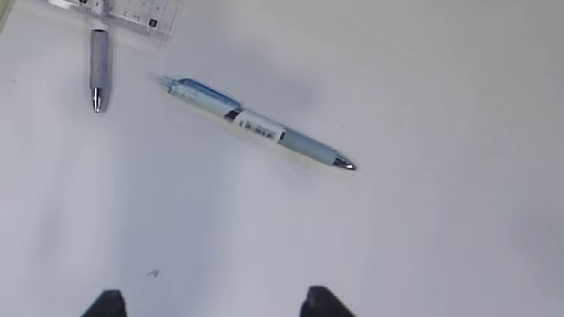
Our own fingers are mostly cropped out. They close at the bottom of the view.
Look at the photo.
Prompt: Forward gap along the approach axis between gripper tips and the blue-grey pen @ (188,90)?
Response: About 263 mm.

